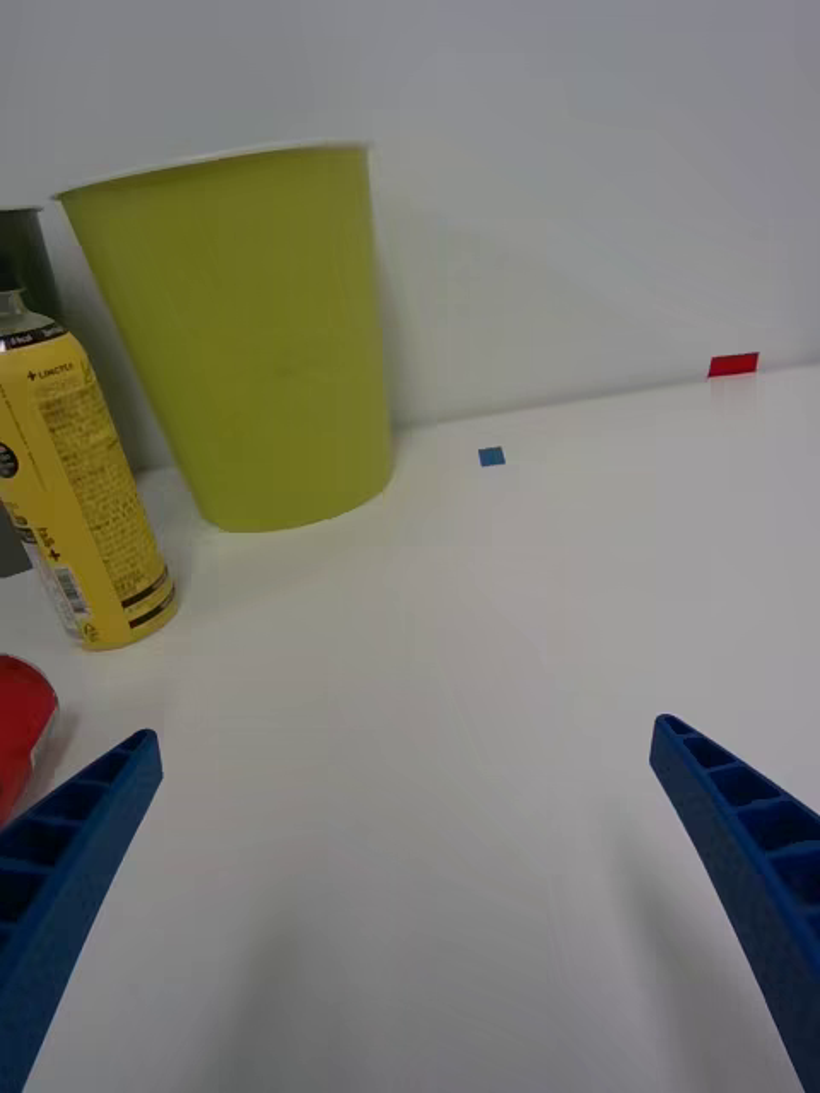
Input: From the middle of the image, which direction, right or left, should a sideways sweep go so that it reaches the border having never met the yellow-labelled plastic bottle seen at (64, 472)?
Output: Right
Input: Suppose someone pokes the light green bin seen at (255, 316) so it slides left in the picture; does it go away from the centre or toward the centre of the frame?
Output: Away from the centre
